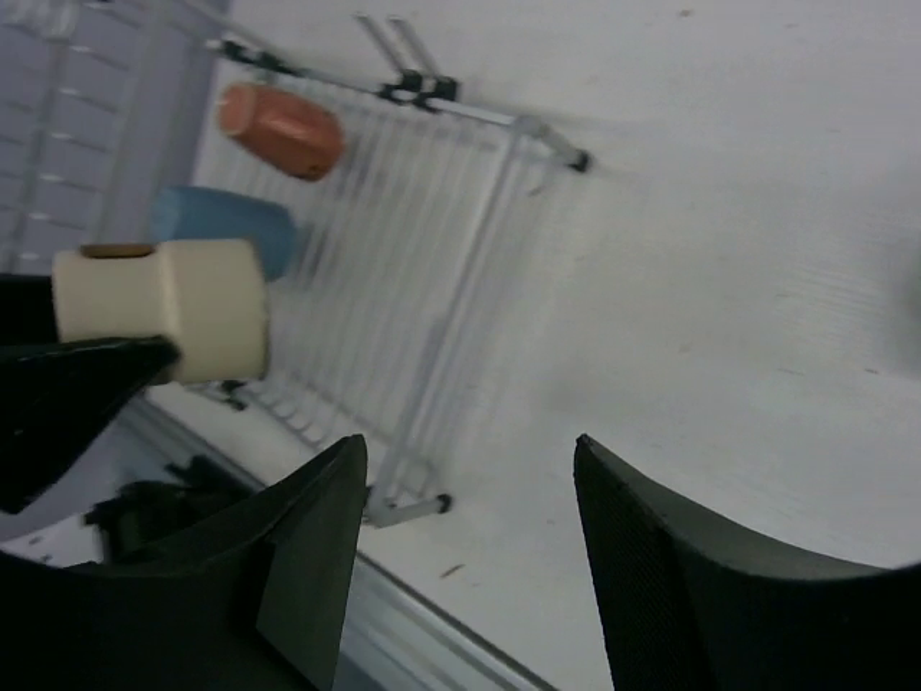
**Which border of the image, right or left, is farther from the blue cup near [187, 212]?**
Right.

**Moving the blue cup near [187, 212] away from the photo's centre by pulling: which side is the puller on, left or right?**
Left.

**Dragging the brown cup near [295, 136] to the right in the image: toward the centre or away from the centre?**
Toward the centre.

